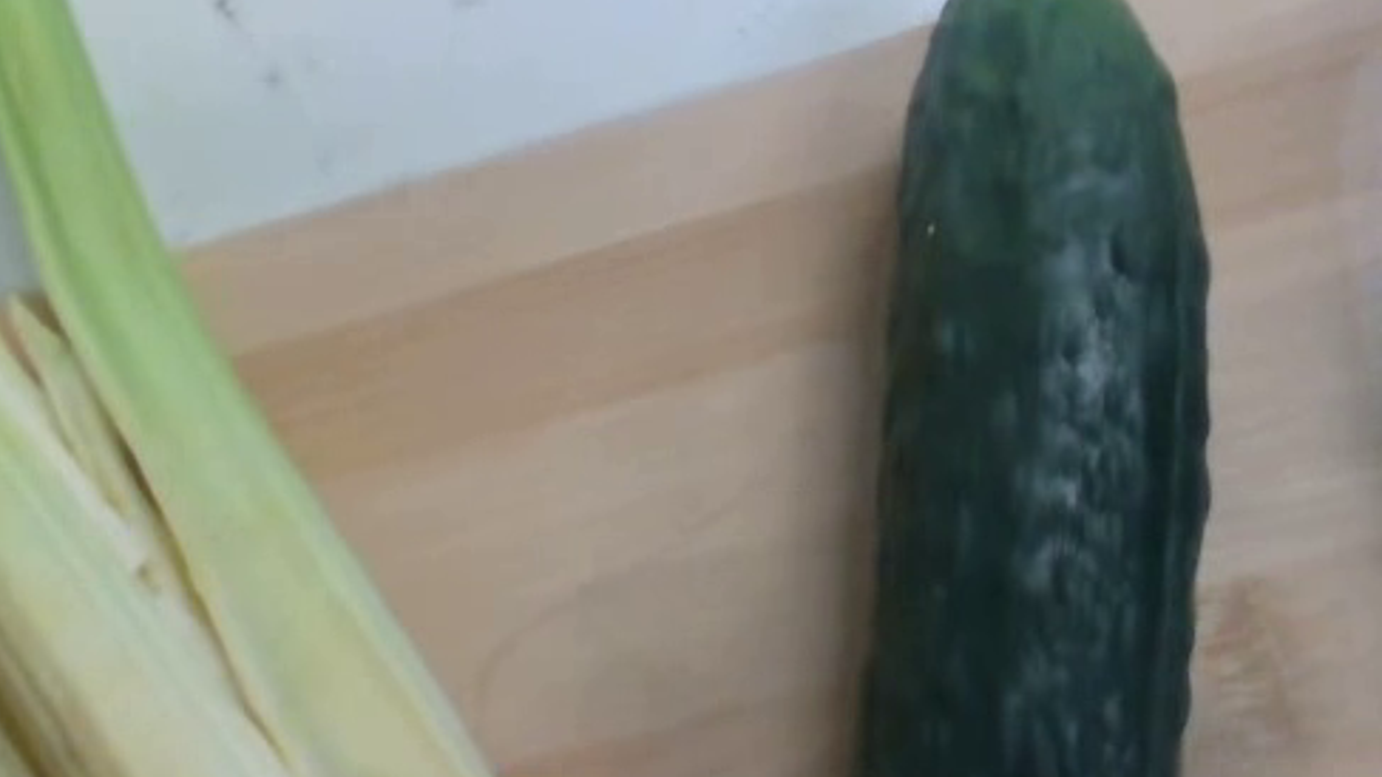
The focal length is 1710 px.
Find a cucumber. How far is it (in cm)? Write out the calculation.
Location: (1042, 486)
Opposite edges: (878, 517), (1197, 548)
Size in the image = sqrt((1197 - 878)^2 + (548 - 517)^2) = 321 px
Physical size: about 3.7 cm
Distance = focal length * physical size / size in the image = 1710 * 3.7 / 321 = 19.7 cm
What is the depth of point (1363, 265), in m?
0.235
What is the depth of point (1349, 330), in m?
0.233
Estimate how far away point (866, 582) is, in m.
0.235
